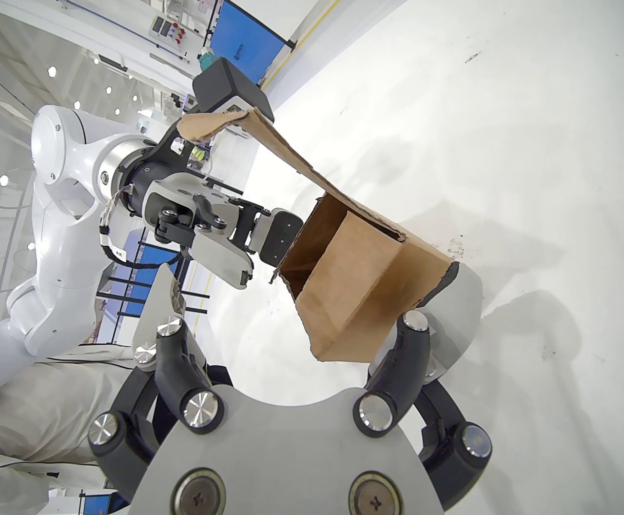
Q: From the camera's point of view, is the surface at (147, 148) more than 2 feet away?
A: No
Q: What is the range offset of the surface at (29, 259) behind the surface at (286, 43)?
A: Roughly 5.6 feet
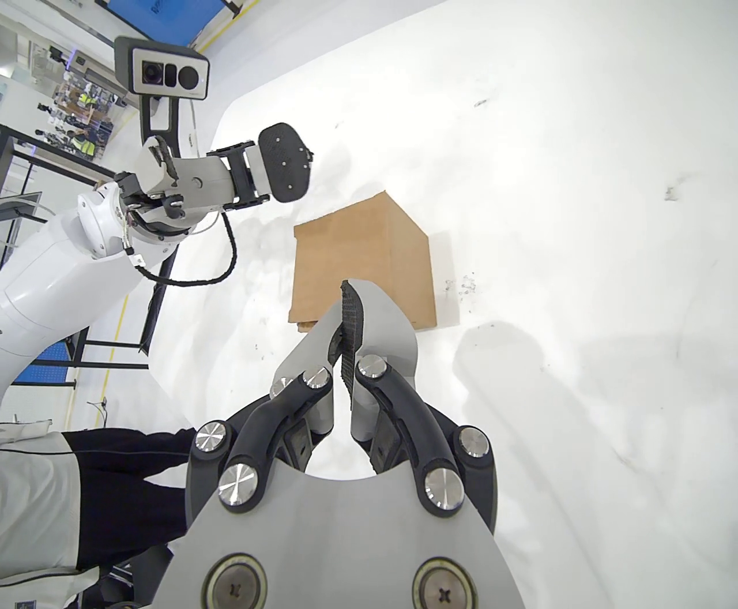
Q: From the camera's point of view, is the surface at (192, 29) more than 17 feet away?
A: No
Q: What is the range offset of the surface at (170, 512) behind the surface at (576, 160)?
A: Roughly 1.8 feet
